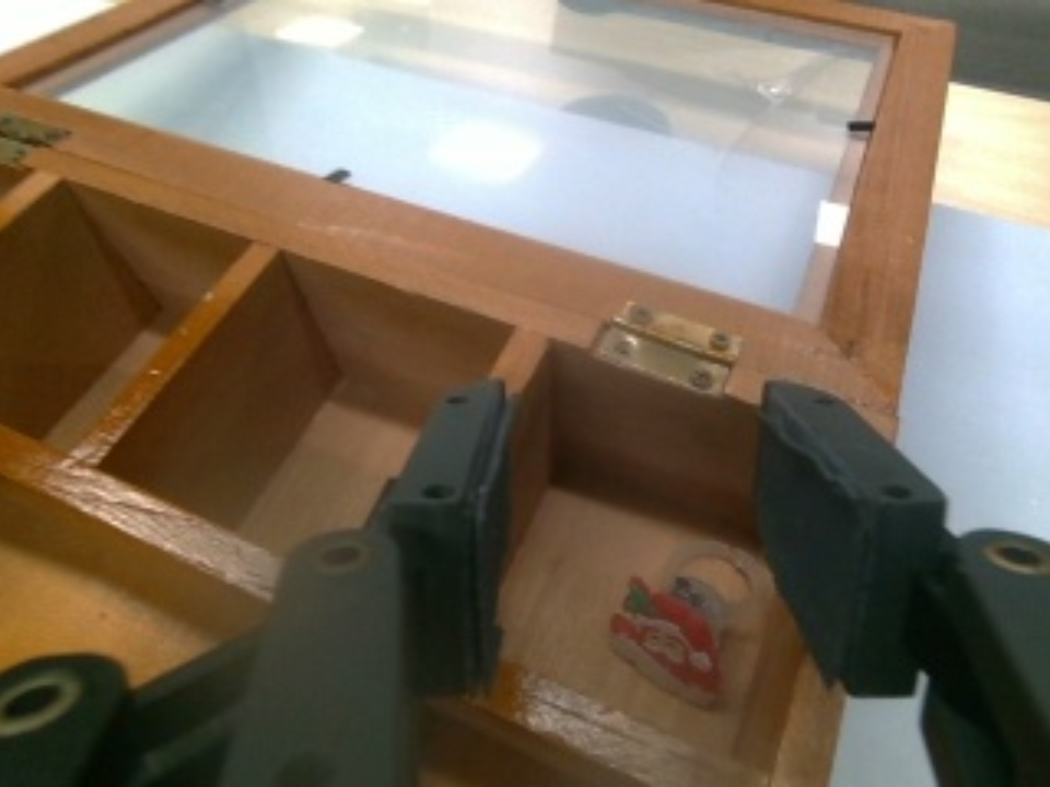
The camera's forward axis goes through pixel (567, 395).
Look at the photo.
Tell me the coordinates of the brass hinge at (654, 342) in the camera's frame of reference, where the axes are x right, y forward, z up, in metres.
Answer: 0.016, 0.136, 0.010
